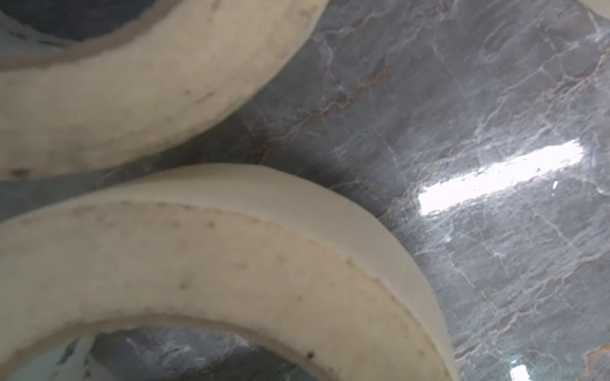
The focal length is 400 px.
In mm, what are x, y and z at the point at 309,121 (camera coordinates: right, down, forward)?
(2, -17, 110)

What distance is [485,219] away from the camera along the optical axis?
0.380 feet

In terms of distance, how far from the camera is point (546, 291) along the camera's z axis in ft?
0.405

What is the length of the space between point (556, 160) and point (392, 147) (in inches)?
2.06

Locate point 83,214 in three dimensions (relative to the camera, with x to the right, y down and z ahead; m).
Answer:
(-0.030, 0.003, 0.069)

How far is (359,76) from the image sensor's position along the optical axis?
0.342ft

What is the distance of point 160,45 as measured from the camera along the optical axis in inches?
2.81

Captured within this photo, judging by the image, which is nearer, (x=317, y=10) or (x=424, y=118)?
(x=317, y=10)

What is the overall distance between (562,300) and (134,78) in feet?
0.456

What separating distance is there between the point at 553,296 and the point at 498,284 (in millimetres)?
23

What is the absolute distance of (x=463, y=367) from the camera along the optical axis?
0.447 feet

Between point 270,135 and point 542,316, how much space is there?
11.0 centimetres

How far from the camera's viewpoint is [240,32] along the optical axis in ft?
0.228

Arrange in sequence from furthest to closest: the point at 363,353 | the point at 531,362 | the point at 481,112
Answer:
the point at 531,362, the point at 481,112, the point at 363,353

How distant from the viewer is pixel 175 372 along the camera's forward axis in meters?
0.140

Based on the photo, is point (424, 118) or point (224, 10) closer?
point (224, 10)

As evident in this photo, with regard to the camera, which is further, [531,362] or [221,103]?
[531,362]

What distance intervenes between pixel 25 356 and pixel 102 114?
38 millimetres

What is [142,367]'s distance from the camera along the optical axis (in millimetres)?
140

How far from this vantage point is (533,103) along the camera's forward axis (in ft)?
0.335

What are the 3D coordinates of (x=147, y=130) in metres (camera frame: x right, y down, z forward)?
(-0.025, -0.010, 0.077)

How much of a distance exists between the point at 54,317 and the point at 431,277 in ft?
0.304

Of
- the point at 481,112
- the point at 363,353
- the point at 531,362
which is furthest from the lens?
the point at 531,362
